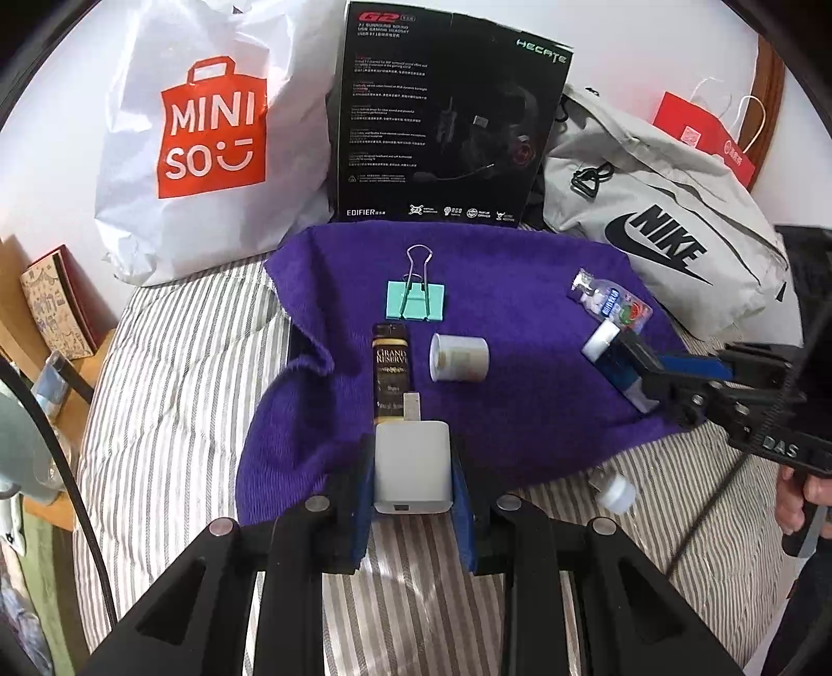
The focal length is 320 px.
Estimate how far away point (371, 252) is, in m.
0.252
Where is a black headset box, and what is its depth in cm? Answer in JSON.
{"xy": [449, 102], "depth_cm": 21.3}
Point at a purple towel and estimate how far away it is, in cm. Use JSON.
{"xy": [544, 416], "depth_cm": 19.9}
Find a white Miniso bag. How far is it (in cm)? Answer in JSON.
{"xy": [215, 158], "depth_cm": 15.5}
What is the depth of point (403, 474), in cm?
9.8
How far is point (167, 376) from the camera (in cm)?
18.7
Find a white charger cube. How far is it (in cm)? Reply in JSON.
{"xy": [411, 449], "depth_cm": 10.2}
